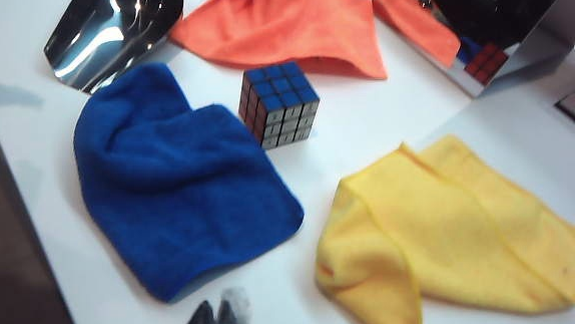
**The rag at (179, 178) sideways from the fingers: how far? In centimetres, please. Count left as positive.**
+6.5

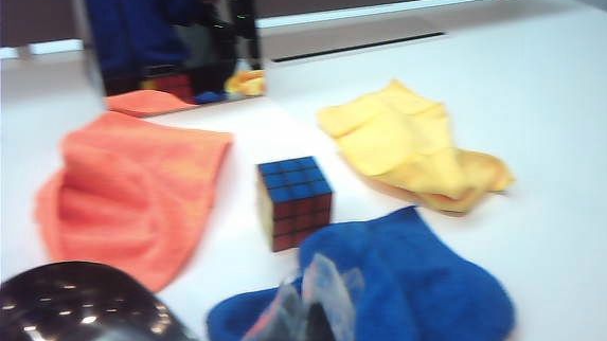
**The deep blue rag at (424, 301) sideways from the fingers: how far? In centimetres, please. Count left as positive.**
-6.9

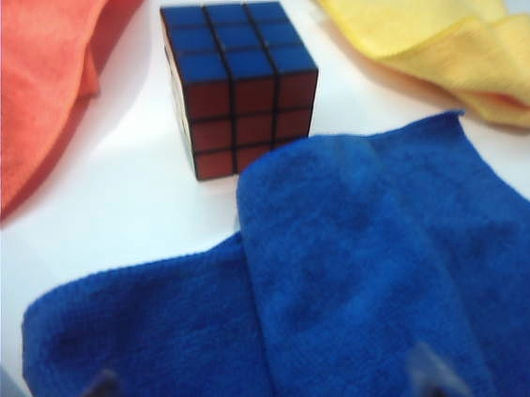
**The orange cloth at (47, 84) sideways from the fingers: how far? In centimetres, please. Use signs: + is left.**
+12.2

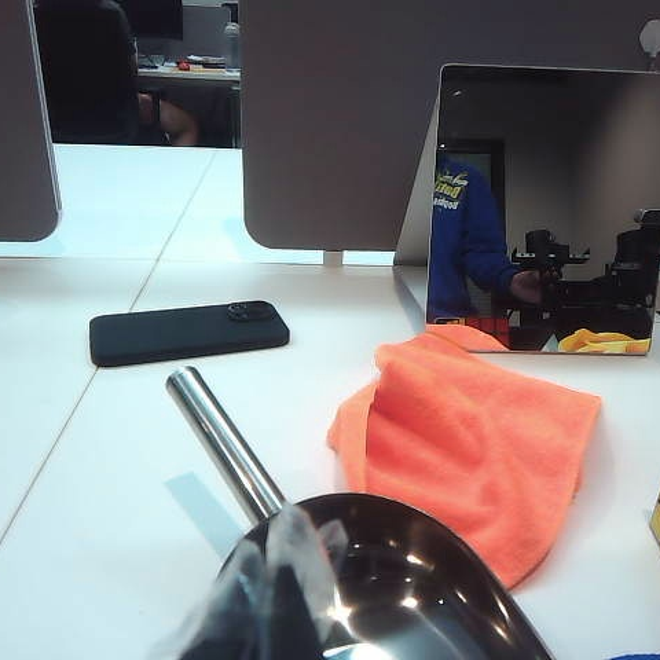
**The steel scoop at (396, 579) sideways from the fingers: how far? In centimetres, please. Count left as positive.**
-3.7

